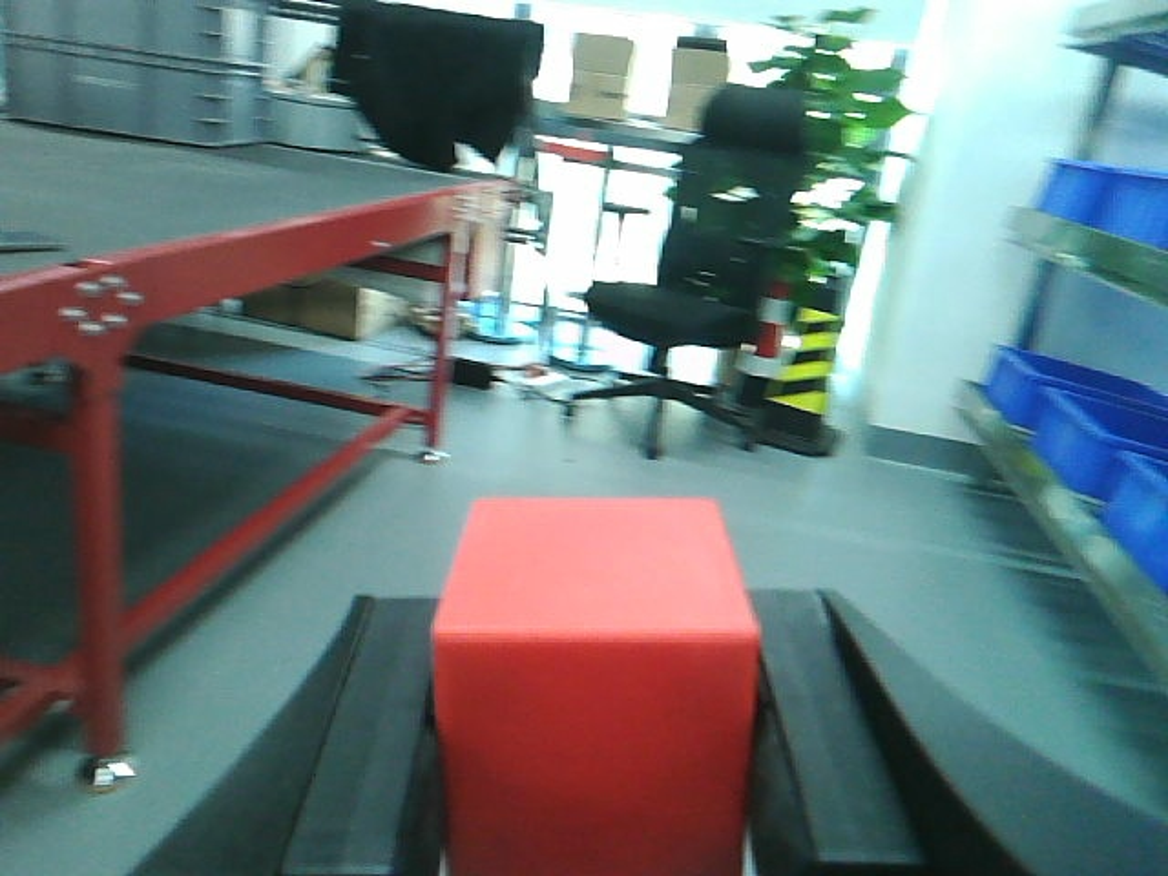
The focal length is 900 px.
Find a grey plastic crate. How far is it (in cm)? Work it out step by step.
Position in the image: (62, 83)
Endpoints: (129, 134), (139, 53)
Size in pixels = √((139 - 129)² + (134 - 53)²) = 82 px
Real size ≈ 21.2 cm
Depth = focal length · real size / size in pixels = 900 · 21.2 / 82 = 232.7 cm
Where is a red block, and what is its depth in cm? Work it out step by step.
Position in the image: (597, 628)
Endpoints: (435, 687), (754, 687)
Size in pixels = 754 - 435 = 319 px
Real size ≈ 3.1 cm
Depth = focal length · real size / size in pixels = 900 · 3.1 / 319 = 8.7 cm
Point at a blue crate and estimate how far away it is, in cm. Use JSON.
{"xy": [1137, 510], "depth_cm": 171.7}
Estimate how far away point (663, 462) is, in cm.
283.3
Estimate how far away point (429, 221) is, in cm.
225.7
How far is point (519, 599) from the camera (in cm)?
9.1
